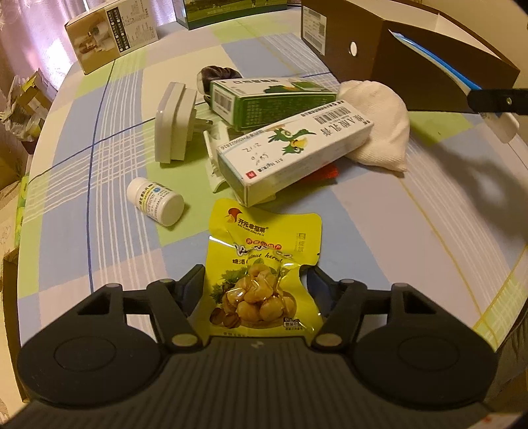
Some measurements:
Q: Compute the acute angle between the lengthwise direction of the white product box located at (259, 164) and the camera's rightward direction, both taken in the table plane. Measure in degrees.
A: 35 deg
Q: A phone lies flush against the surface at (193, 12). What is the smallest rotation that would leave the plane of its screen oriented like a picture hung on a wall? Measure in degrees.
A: 1 deg
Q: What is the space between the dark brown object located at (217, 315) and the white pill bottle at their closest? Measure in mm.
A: 77 mm
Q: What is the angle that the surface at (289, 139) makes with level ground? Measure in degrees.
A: 5 deg
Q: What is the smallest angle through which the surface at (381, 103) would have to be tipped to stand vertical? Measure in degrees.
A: 50 deg
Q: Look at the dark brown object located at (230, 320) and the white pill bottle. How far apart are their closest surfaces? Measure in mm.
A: 85 mm
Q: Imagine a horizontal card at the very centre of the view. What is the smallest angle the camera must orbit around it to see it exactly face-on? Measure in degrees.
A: 29 deg
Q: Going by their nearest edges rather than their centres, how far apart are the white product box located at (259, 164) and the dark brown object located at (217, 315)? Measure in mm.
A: 65 mm
